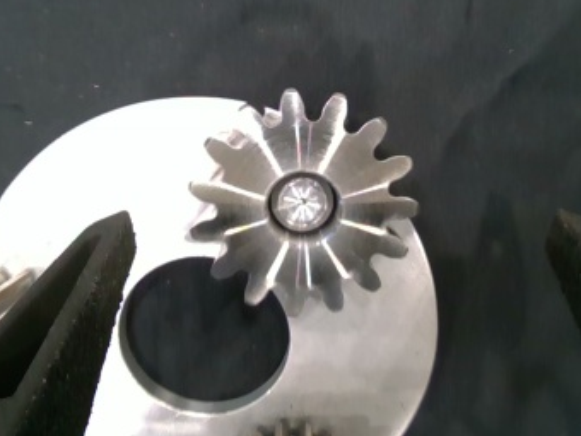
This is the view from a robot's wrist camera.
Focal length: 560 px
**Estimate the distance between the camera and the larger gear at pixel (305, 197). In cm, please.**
11.8

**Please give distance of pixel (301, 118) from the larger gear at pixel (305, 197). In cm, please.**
1.7

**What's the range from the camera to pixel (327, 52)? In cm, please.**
15.1

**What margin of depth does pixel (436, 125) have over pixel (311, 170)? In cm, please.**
3.7

